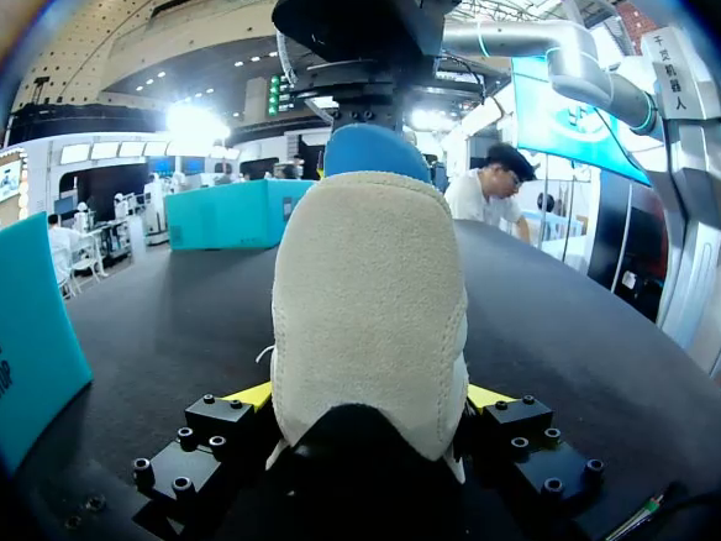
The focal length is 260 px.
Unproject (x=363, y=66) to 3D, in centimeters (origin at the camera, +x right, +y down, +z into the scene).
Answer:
(0.0, -12.8, 12.6)

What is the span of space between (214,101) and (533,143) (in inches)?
269.54

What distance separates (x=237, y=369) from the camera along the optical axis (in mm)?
164

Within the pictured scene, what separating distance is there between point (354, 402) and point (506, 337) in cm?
19.8

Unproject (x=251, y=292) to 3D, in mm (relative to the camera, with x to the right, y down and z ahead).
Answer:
(-134, 25, 300)

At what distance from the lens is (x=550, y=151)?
106.2cm

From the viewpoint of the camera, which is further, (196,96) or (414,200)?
(196,96)

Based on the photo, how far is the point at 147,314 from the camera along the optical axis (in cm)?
22.9

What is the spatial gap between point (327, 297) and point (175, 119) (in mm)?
7157

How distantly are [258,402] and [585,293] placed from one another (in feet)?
1.495

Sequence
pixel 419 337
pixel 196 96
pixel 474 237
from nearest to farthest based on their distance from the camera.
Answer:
pixel 419 337, pixel 474 237, pixel 196 96

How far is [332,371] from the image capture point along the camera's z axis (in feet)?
0.210

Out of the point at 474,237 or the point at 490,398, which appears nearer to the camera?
the point at 490,398

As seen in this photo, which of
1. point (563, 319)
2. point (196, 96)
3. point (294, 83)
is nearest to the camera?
point (294, 83)

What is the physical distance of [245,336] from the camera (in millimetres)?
206

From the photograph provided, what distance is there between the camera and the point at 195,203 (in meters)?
0.485

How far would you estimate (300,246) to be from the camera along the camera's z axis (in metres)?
0.072

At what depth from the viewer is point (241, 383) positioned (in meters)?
0.151

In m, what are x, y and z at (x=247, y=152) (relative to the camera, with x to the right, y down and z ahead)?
(-2.825, -2.965, 5.622)

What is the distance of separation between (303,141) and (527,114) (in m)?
5.798

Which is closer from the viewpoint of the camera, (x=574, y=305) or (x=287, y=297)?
(x=287, y=297)

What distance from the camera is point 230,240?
0.506m

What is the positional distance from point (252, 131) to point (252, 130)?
0.034 metres
